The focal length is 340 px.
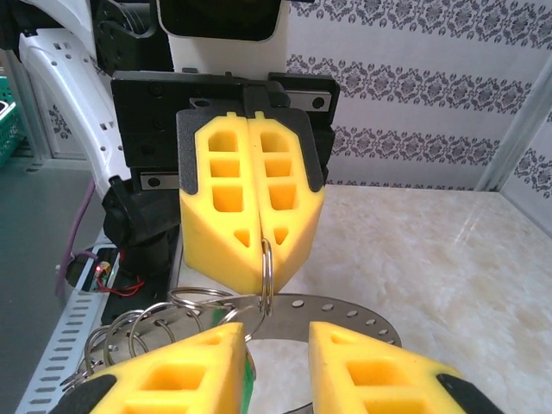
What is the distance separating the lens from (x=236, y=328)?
3.35 inches

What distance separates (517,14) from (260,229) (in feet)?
2.593

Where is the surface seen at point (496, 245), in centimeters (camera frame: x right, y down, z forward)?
(41.0, 6.5, 62.6)

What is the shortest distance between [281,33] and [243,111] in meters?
0.035

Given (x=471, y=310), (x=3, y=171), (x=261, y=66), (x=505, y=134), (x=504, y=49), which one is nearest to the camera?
(x=261, y=66)

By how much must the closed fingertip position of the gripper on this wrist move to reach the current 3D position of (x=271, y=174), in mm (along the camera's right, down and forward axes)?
(-2, -48, 29)

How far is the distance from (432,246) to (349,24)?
1.399 ft

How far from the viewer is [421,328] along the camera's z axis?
45.4cm

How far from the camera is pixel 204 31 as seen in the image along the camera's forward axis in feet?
0.424

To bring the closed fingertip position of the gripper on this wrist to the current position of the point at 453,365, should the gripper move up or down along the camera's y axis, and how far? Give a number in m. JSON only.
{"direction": "down", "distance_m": 0.156}

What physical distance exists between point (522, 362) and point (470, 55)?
22.12 inches

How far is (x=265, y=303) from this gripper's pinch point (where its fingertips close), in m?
0.016

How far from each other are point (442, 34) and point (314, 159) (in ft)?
2.212

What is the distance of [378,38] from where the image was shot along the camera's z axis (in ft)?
2.068

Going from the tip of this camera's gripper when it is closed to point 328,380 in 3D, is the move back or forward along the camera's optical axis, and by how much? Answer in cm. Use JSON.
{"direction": "back", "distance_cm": 3.0}

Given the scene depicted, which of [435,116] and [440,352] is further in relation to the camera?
[435,116]

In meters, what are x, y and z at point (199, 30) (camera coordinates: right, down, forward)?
(-0.029, -0.069, 0.129)

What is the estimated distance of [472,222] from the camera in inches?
26.70

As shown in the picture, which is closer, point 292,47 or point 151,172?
point 151,172

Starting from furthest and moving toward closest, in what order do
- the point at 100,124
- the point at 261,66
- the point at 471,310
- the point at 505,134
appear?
the point at 505,134
the point at 471,310
the point at 100,124
the point at 261,66

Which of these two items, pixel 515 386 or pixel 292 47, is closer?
pixel 515 386

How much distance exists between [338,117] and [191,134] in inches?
25.24

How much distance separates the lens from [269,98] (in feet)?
0.460

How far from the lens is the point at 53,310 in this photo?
405mm

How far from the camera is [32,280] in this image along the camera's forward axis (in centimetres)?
43.4

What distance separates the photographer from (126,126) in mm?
141

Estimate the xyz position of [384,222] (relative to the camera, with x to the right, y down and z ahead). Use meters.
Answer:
(0.204, 0.023, 0.640)
